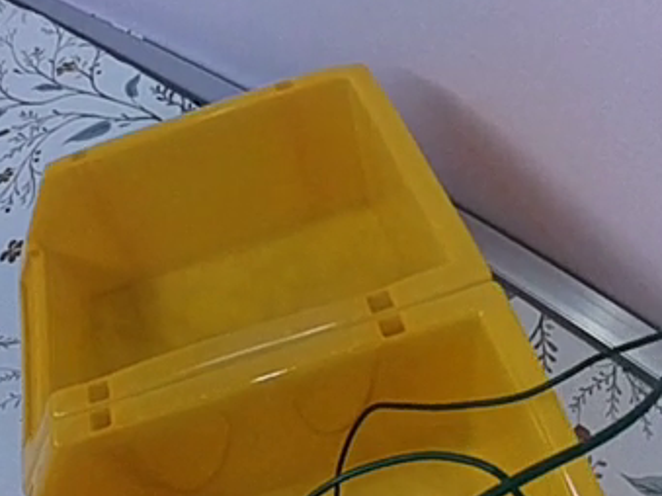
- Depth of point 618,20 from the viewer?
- About 7.8 in
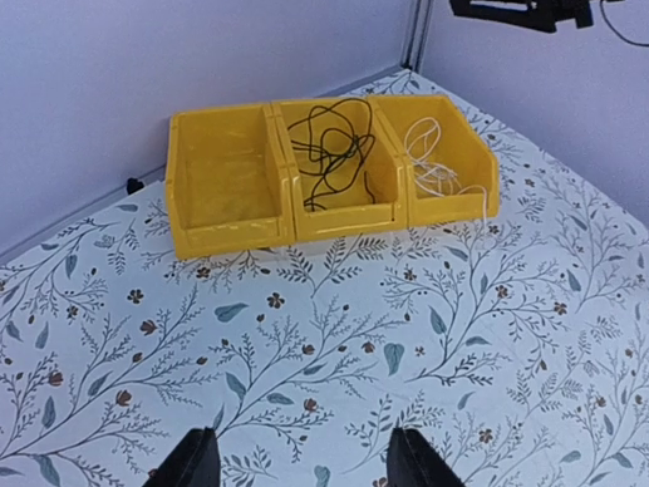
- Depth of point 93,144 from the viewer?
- About 17.6 in
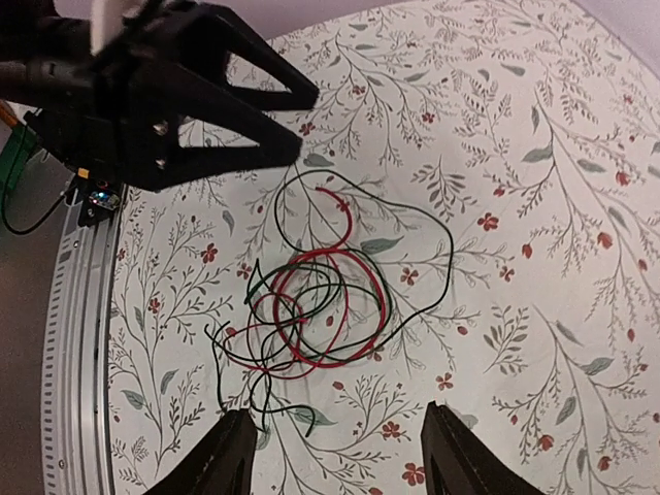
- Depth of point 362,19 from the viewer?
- About 17.4 in
